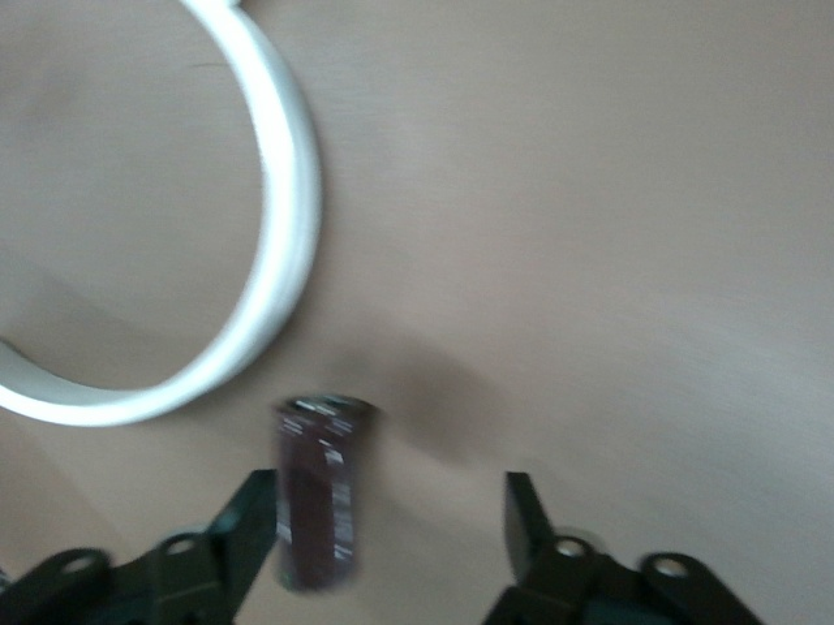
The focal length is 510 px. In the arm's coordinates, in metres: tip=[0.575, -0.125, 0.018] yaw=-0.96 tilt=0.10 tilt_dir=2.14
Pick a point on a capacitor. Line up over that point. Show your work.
Capacitor: at (317, 501)
Going straight down, the gripper lands at: (399, 481)
Offset right in the image ≈ -0.024 m
Offset up in the image ≈ 0.001 m
Image right, in the arm's axes = (cos(yaw), sin(yaw)) = (cos(-0.96), sin(-0.96)) = (0.574, -0.819)
Image up, in the arm's axes = (-sin(yaw), cos(yaw)) = (0.819, 0.574)
Move = offset right × image right + offset up × image up = -0.024 × (0.574, -0.819) + 0.001 × (0.819, 0.574) = (-0.013, 0.020) m
Goal = tip + move = (0.575, -0.125) + (-0.013, 0.020) = (0.562, -0.105) m
Distance to move = √((-0.013)² + 0.020²) = 0.024 m
Lined up before moving (within 0.02 m)? 0.024 ≥ 0.02, so no
